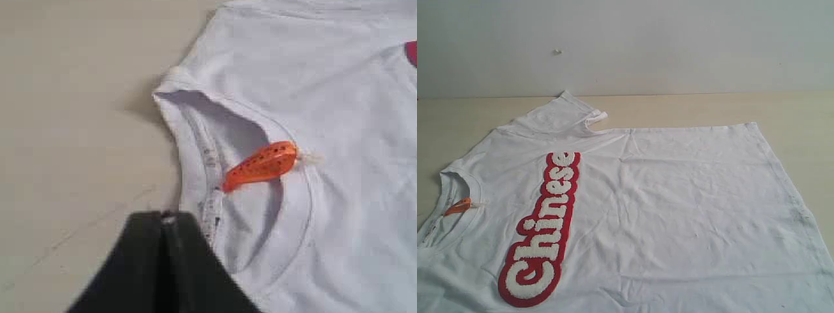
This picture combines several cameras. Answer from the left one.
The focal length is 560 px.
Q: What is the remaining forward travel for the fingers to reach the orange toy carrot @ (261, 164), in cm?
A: 20.8
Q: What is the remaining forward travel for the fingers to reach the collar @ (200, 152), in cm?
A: 24.8
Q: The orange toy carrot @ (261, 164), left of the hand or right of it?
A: right
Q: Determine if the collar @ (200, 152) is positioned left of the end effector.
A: no
